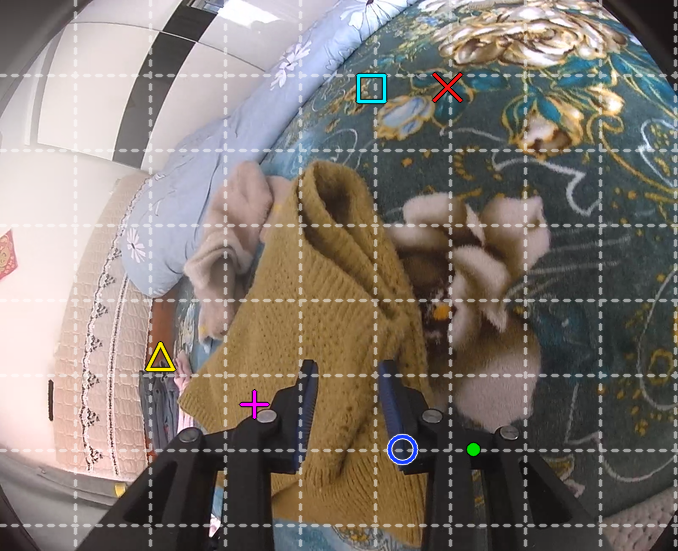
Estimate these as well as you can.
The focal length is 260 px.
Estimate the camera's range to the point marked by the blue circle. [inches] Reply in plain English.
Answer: That's 2.7 inches.
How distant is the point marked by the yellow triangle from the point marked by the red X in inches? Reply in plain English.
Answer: My estimate is 51.6 inches.
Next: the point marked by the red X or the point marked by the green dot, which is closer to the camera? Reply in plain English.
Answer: The point marked by the green dot is in front.
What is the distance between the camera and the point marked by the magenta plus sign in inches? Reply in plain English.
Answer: Depth: 10.2 inches.
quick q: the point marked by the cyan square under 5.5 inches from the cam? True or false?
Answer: false
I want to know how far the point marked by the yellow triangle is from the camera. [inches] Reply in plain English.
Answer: I'd say 37.6 inches.
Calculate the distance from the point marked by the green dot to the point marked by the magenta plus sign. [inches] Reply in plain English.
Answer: Around 9.8 inches.
